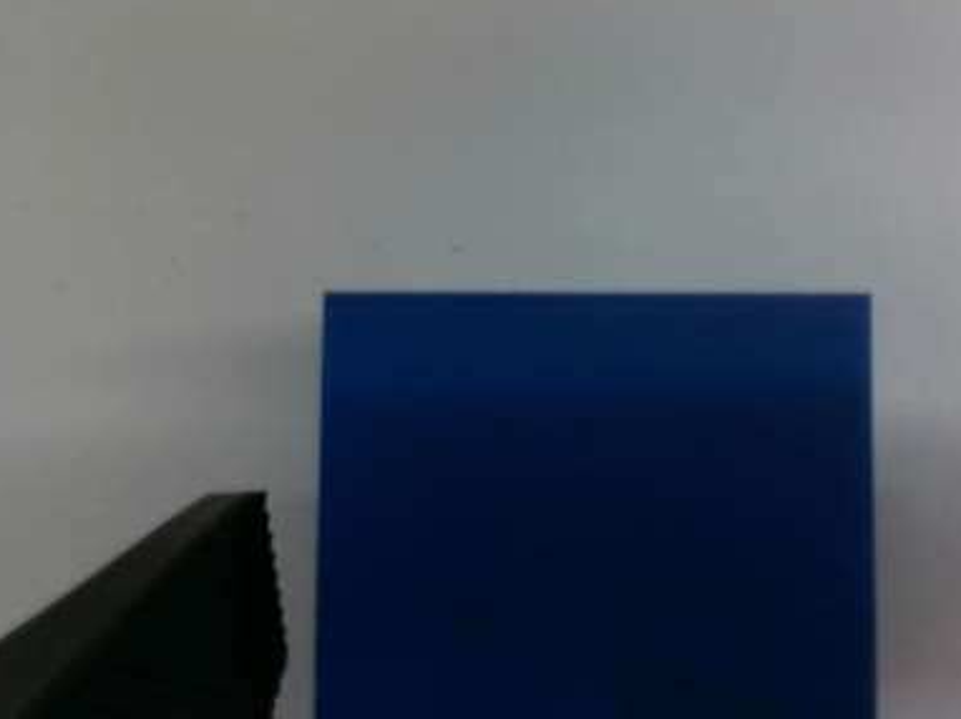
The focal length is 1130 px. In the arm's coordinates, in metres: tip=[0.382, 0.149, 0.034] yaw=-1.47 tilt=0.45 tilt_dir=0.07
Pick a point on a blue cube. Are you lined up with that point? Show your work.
Blue cube: pixel (594, 493)
Spot straight below the gripper: (666, 578)
Error right in the image: about -0.008 m
Error up in the image: about 0.011 m
Image right, in the arm's axes = (cos(yaw), sin(yaw)) = (cos(-1.47), sin(-1.47)) = (0.101, -0.995)
Image up, in the arm's axes = (-sin(yaw), cos(yaw)) = (0.995, 0.101)
Move = error right * image right + error up * image up = -0.008 * (0.101, -0.995) + 0.011 * (0.995, 0.101) = (0.010, 0.009) m
Goal = tip + move = (0.382, 0.149) + (0.010, 0.009) = (0.392, 0.158) m
Length of the move = sqrt(0.010^2 + 0.009^2) = 0.013 m
Lined up (within 0.02 m)? 0.013 < 0.02, so yes
